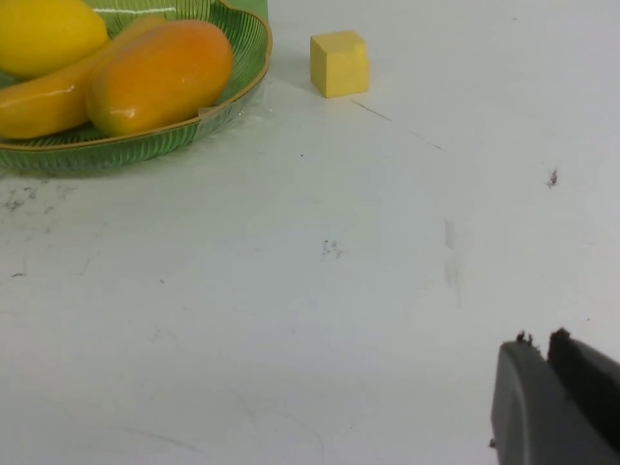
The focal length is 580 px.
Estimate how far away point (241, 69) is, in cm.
44.8
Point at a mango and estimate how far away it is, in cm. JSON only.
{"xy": [162, 79], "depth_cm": 36.0}
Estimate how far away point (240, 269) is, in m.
0.305
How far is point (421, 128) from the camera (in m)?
0.406
